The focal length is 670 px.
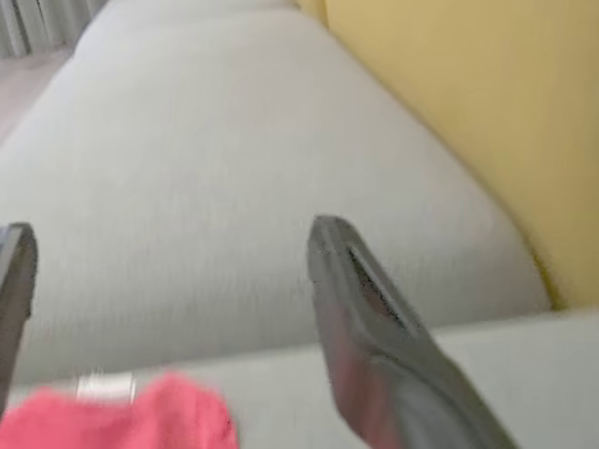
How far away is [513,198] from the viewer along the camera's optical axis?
61.6 cm

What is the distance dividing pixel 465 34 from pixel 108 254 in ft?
1.29

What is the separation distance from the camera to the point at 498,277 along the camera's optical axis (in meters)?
0.54

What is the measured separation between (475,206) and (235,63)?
534mm

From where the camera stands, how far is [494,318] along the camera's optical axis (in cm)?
53.6

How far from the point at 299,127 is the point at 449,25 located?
180mm

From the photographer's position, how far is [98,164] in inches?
27.41

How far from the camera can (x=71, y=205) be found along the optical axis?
0.61 metres

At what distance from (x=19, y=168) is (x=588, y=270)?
23.07 inches

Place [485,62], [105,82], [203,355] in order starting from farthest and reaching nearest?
[105,82]
[485,62]
[203,355]

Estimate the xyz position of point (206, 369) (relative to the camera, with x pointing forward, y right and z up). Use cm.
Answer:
(39.9, -5.5, -8.5)

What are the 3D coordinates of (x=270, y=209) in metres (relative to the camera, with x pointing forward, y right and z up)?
(0.572, -0.025, 0.013)

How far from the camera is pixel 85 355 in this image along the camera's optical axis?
0.50m

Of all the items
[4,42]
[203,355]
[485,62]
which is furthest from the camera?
[4,42]

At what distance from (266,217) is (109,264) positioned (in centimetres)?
13.5

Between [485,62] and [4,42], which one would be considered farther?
[4,42]

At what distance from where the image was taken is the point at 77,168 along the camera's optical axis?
70.0 cm

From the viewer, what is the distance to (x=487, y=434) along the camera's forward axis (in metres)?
0.07

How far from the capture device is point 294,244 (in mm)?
536

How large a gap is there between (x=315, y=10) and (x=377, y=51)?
534mm

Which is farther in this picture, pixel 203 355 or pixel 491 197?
pixel 491 197

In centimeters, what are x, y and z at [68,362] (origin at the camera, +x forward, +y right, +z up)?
(49.4, -17.4, -10.6)
